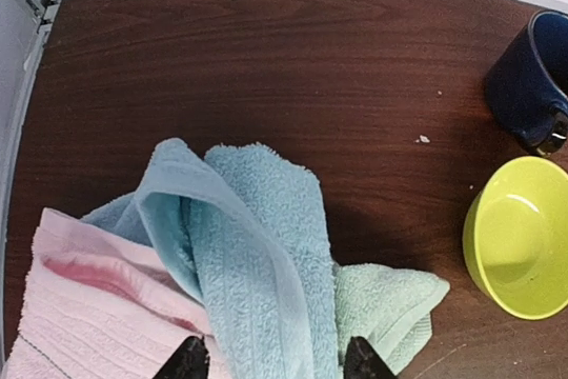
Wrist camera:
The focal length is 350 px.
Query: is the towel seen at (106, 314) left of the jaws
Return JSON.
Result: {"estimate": true}
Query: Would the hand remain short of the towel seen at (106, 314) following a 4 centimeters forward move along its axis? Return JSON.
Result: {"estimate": true}
